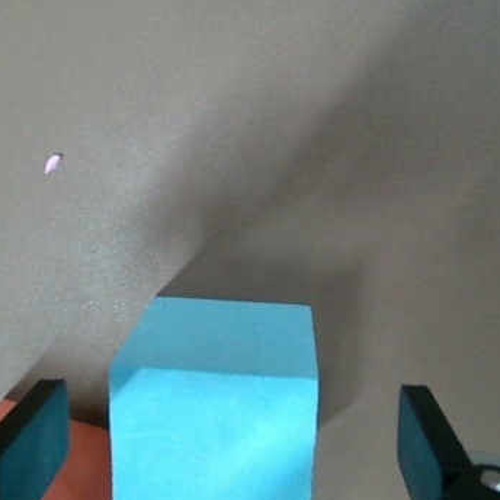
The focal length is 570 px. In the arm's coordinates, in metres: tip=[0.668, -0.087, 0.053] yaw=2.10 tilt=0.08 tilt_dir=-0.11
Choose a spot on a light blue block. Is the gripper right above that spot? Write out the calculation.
Light blue block: pixel (217, 419)
Going straight down, the gripper lands at: (233, 414)
Gap right in the image: about -0.005 m
Gap up in the image: about -0.001 m
Image right, in the arm's axes = (cos(yaw), sin(yaw)) = (cos(2.10), sin(2.10)) = (-0.505, 0.863)
Image up, in the arm's axes = (-sin(yaw), cos(yaw)) = (-0.863, -0.505)
Move = gap right * image right + gap up * image up = -0.005 * (-0.505, 0.863) + (-0.001) * (-0.863, -0.505) = (0.003, -0.004) m
Target = tip + move = (0.668, -0.087) + (0.003, -0.004) = (0.671, -0.091) m
Distance to move = sqrt(0.003^2 + (-0.004)^2) = 0.005 m
Lined up (within 0.02 m)? 0.005 < 0.02, so yes
